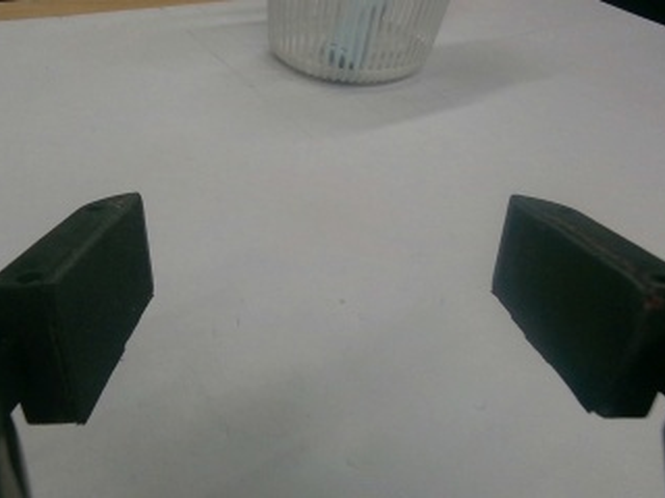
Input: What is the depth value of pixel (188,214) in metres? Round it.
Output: 0.20 meters.
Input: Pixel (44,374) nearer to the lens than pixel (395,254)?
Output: Yes.
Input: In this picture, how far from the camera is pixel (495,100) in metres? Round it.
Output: 0.34 meters.
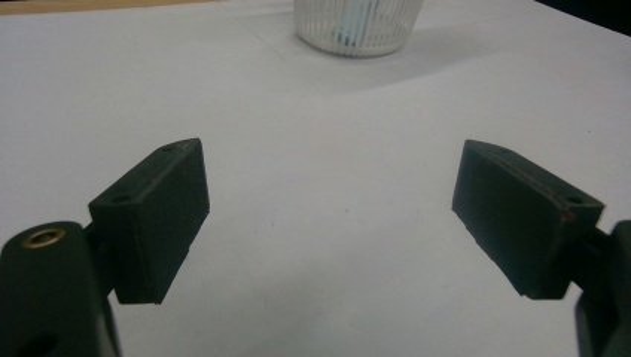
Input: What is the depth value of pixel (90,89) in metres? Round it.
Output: 0.23 meters.
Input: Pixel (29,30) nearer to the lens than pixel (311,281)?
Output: No.
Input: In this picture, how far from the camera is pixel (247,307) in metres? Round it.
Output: 0.14 meters.
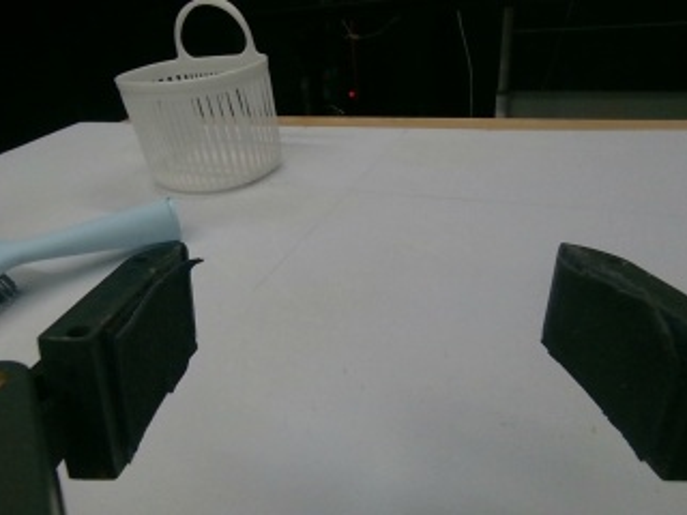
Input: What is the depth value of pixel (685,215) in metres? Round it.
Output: 0.28 meters.
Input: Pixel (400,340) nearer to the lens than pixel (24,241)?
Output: Yes.
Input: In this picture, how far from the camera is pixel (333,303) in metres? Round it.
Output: 0.25 meters.
